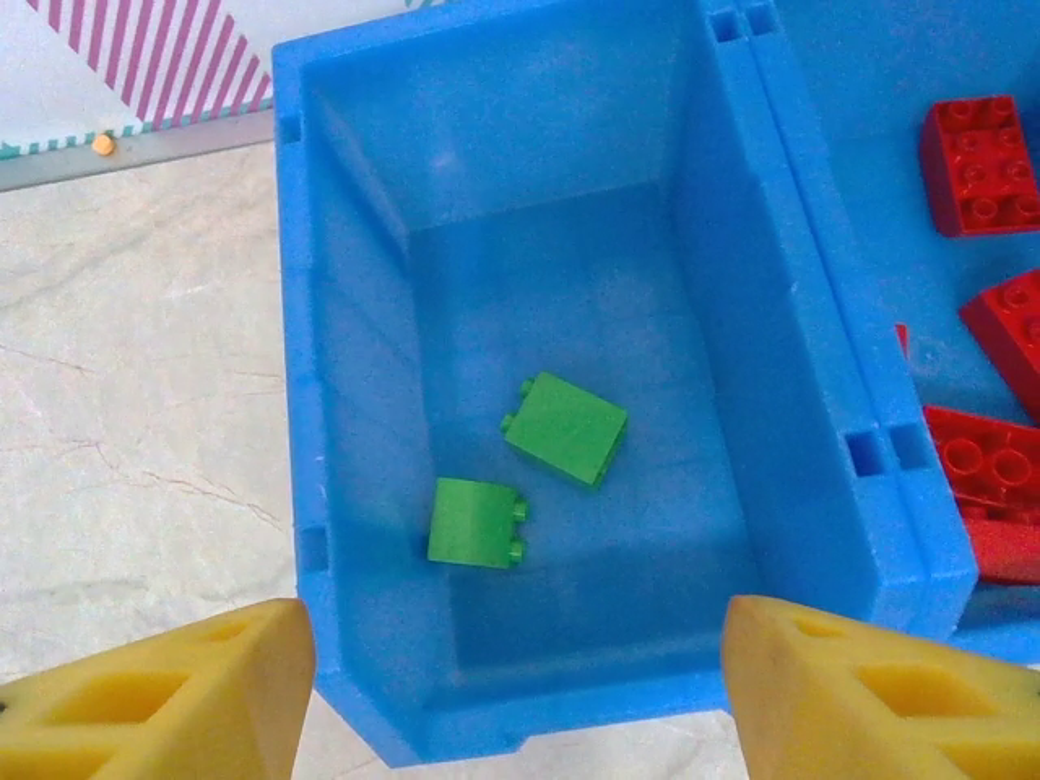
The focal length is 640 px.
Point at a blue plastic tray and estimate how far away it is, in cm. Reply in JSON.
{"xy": [528, 187], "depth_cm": 28.9}
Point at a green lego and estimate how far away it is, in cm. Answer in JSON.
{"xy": [564, 426], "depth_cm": 24.4}
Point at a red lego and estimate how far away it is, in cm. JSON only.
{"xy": [977, 166], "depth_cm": 26.1}
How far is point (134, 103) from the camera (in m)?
0.364
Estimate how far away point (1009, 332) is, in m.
0.244
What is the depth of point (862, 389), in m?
0.159
